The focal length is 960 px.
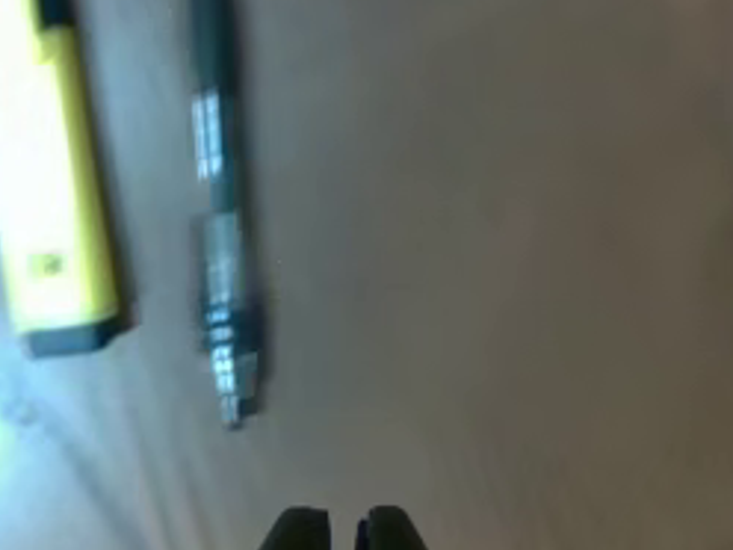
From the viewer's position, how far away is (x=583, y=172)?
24.4 cm

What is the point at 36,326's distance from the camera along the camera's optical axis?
24.5cm

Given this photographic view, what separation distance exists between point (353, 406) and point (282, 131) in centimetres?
7.5

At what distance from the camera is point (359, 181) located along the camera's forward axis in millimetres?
247

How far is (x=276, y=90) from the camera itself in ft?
0.800

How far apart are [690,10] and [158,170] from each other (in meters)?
0.140

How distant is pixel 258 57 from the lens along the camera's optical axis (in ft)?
0.795

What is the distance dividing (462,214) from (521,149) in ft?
0.073

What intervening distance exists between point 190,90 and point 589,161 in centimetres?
10.3

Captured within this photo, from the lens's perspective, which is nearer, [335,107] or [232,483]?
[335,107]

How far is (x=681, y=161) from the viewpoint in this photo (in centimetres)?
24.2

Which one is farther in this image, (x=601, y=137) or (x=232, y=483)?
(x=232, y=483)

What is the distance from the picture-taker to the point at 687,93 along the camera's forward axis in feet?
0.785

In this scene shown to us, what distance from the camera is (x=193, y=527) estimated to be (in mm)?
267

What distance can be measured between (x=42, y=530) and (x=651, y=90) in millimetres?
202

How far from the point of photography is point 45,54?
0.233 m

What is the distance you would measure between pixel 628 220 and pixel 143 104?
128 millimetres

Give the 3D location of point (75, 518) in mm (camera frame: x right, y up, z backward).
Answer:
(-81, -68, -269)

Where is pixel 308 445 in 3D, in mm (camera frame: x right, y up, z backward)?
(-16, -45, -261)

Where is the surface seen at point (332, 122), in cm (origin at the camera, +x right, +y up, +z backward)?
(-0.9, 3.9, -24.5)
